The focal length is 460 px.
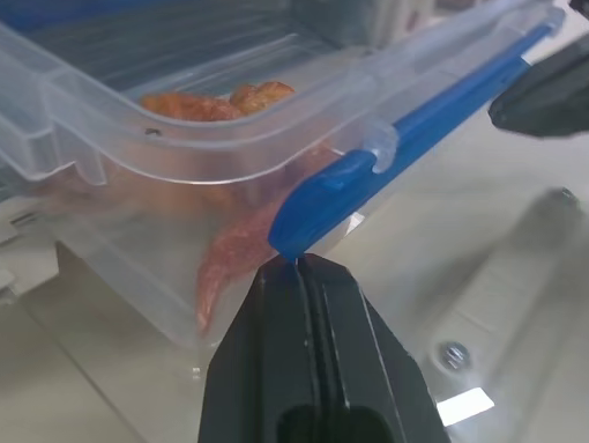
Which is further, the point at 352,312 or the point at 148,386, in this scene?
the point at 148,386

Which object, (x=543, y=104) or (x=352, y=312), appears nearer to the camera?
(x=352, y=312)

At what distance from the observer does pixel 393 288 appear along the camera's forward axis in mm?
179

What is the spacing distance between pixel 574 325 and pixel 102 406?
16.8 cm

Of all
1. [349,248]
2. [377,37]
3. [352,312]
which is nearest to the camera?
[352,312]

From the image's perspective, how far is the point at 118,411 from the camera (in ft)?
0.432

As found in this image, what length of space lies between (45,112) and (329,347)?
0.216ft

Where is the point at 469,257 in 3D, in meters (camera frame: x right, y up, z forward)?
(0.074, -0.015, 0.196)

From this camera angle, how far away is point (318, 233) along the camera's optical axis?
92 mm

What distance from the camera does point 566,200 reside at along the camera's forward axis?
233mm

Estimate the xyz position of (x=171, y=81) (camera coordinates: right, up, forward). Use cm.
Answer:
(-6.9, 7.8, 25.5)

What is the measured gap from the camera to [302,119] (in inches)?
3.42

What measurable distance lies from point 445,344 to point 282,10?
26.4cm

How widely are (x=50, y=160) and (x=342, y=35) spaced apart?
0.856ft

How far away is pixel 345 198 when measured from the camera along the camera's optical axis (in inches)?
3.64

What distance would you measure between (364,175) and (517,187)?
0.575 feet

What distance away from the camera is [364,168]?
95 millimetres

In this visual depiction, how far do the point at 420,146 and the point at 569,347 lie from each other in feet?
0.345

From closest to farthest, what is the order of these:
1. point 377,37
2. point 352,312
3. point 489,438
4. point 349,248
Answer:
point 352,312, point 489,438, point 349,248, point 377,37

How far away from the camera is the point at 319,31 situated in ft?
1.050

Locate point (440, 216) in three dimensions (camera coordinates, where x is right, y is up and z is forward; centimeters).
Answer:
(6.8, 0.2, 21.6)

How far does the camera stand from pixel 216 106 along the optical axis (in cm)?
19.9
